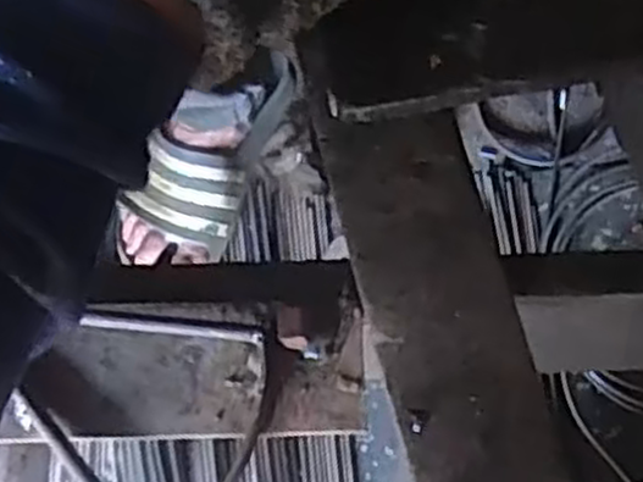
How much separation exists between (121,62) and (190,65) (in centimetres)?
2.7

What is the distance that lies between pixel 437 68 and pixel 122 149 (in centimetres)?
11.1

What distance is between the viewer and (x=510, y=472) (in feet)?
0.94

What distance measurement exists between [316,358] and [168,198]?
609mm

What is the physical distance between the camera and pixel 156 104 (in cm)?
27.8

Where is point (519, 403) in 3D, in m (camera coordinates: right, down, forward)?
(0.064, 0.052, 0.294)

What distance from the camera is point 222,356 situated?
0.35m

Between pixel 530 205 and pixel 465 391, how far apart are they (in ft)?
2.20

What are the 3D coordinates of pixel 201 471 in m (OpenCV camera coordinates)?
(-0.104, 0.205, 0.854)

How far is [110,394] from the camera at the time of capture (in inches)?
13.74

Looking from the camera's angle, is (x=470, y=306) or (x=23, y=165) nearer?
(x=23, y=165)

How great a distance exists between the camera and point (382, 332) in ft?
1.01

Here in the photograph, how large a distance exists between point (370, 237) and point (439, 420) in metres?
0.07

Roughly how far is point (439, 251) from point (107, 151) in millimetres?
112

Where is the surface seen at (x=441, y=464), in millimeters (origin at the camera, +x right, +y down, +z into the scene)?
(38, 70, 291)

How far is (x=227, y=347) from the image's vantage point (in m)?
0.35

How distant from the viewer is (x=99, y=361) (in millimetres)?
352

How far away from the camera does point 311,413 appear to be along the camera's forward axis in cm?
33.9

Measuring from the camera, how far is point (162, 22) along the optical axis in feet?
0.86
